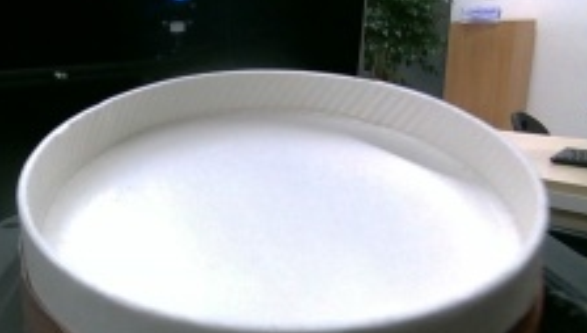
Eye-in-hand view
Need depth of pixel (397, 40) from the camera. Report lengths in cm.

About 514.6cm.

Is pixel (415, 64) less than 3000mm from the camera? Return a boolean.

False

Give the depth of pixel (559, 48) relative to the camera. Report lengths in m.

About 4.600m.

